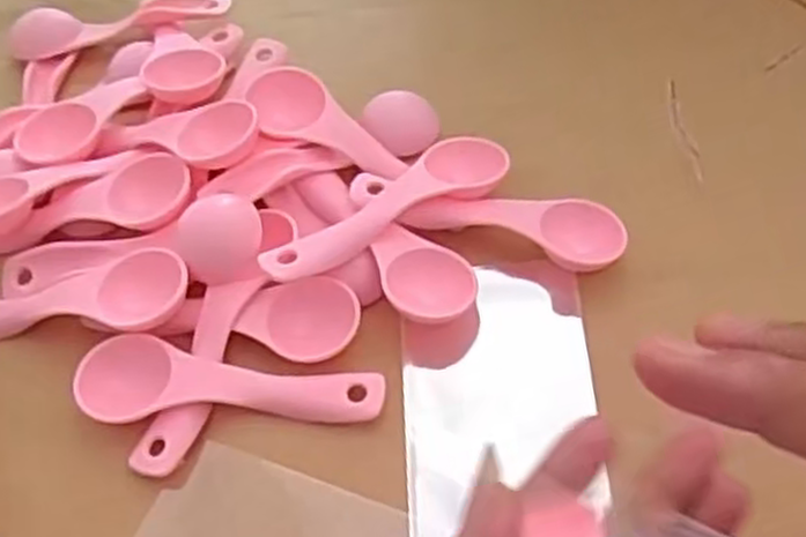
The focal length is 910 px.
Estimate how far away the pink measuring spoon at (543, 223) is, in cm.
37.3
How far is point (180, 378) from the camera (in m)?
0.33
